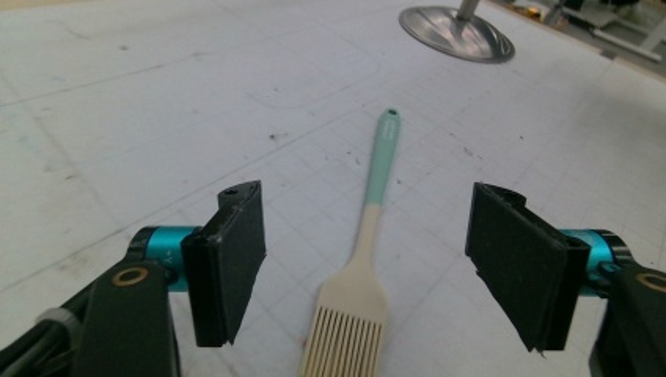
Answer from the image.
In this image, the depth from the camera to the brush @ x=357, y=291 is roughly 6 in.
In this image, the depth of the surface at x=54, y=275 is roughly 6 in.
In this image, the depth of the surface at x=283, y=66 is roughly 12 in.
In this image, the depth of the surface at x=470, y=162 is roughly 10 in.
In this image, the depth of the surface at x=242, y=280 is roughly 3 in.
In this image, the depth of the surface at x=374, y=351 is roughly 6 in.
